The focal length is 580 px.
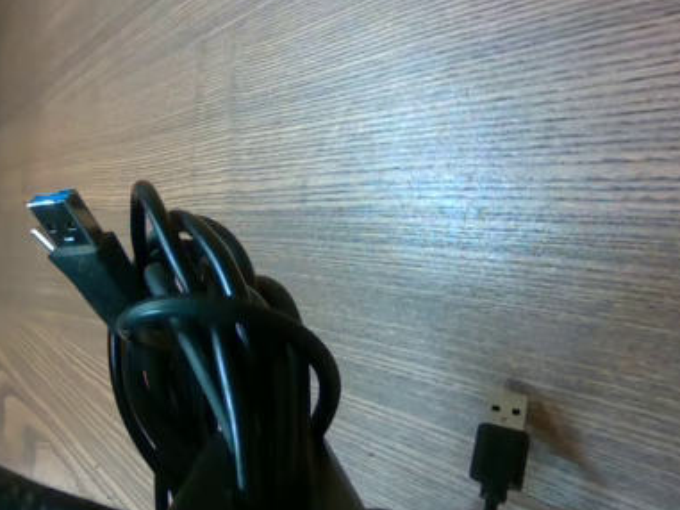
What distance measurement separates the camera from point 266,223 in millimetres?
291

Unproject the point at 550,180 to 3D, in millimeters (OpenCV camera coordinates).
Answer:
(65, -23, 190)

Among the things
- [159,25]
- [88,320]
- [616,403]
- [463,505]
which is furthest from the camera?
[88,320]

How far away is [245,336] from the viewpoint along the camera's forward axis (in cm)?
8.8

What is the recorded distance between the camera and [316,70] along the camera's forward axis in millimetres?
267

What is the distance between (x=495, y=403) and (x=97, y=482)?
14.50 inches

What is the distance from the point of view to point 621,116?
175mm

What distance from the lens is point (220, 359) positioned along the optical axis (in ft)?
0.28

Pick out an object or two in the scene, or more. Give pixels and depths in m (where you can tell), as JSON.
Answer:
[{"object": "blue-tipped plug", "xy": [72, 225]}, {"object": "coils", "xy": [186, 314], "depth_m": 0.090}]

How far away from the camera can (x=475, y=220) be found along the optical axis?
20.8cm

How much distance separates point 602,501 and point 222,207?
0.22m

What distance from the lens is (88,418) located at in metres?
0.46

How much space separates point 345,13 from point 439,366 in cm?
15.5

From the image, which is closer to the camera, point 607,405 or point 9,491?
point 9,491

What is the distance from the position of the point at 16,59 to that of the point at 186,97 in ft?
1.39

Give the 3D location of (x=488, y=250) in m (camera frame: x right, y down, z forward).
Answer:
(0.050, -0.002, 0.204)

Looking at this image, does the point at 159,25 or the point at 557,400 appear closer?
the point at 557,400

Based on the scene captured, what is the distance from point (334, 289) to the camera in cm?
25.6
